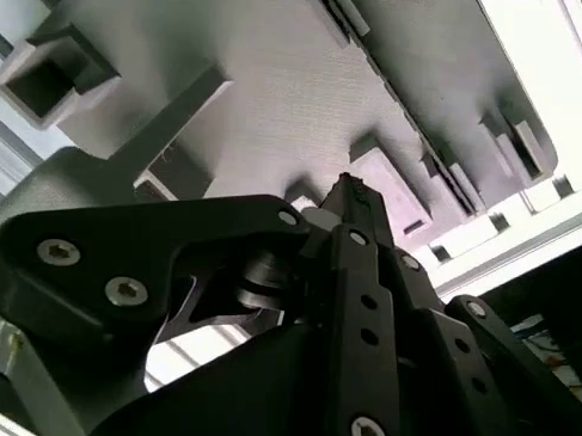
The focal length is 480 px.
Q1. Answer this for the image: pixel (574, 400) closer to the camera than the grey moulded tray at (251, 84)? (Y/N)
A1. Y

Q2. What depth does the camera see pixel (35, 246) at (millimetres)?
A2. about 77 mm

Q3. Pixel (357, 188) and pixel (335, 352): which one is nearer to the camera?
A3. pixel (335, 352)

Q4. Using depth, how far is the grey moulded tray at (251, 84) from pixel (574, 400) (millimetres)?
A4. about 197 mm

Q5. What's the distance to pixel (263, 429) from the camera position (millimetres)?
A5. about 67 mm

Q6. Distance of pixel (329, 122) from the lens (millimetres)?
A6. about 246 mm

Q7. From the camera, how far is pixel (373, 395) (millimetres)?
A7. about 71 mm

